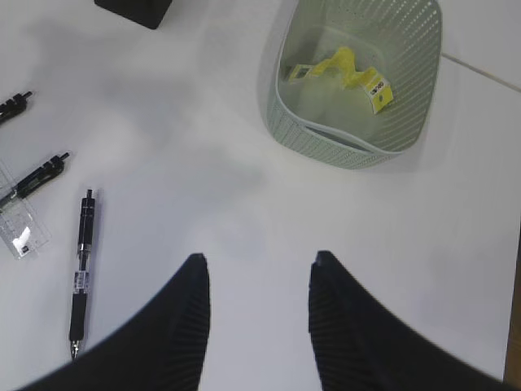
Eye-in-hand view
TCP correction for the basket @ (x=393, y=36) = 17 cm to the right and 3 cm up
gap fingertips the pen @ (x=76, y=331) = 29 cm
the basket @ (x=393, y=36) range from camera = 48 cm
